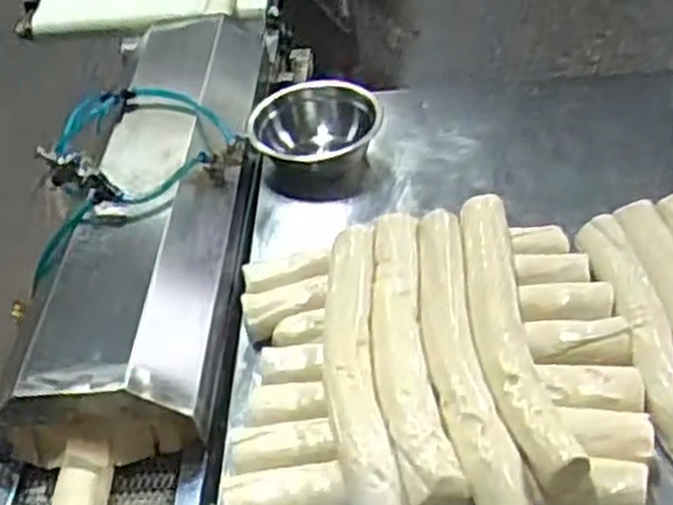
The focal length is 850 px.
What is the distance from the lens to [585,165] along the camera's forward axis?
1019mm

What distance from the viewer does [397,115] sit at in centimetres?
120.2

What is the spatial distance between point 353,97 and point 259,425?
55.3 centimetres

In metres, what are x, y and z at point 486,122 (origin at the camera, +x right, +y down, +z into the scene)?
(0.209, -0.181, 1.184)

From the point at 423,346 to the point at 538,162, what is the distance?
1.156 ft

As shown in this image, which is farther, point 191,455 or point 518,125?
point 518,125

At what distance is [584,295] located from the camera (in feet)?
2.799

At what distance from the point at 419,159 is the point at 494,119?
0.140m

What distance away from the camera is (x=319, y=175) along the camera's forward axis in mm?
1108

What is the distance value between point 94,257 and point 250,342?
0.185 meters

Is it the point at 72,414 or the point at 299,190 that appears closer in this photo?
the point at 72,414

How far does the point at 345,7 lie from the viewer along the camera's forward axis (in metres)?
2.627

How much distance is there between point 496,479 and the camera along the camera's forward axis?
0.689 metres

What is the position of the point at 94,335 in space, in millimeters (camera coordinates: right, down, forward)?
(-233, 80, 823)

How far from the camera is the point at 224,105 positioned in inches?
55.10

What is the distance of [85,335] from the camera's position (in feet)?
2.686

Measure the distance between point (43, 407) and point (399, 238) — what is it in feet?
1.274

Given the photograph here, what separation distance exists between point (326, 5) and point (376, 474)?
1.961m

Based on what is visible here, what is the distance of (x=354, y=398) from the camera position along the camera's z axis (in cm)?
75.0

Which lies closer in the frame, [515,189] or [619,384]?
[619,384]

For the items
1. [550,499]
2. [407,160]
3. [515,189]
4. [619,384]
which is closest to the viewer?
[550,499]

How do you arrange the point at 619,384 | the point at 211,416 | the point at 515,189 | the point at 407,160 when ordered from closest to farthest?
the point at 619,384 → the point at 211,416 → the point at 515,189 → the point at 407,160

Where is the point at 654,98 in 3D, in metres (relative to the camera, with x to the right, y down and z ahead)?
(0.418, -0.203, 1.110)
